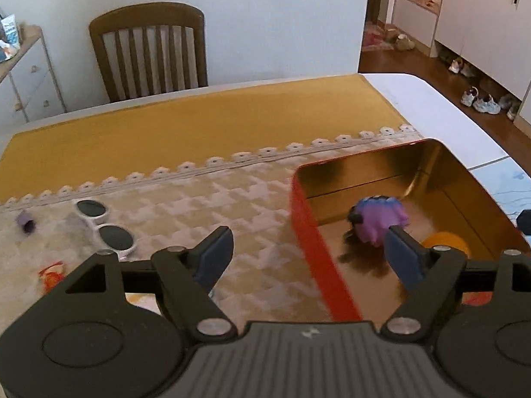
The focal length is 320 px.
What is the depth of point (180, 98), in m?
0.487
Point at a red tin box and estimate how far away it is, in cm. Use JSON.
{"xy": [312, 225], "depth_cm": 25.3}
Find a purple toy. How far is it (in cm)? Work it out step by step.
Pixel: (379, 217)
Endpoints: (355, 235), (399, 200)
Span in pixels = √((399 − 355)² + (235 − 200)²) = 56 px
Actual span ≈ 5.0 cm
Depth = focal length × actual span ÷ span in pixels = 320 × 5.0 ÷ 56 = 28.6 cm
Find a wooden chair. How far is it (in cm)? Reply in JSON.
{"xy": [151, 48], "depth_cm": 99.2}
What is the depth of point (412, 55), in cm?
255.5
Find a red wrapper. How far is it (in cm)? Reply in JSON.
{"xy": [52, 275], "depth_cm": 22.1}
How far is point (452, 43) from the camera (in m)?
2.231
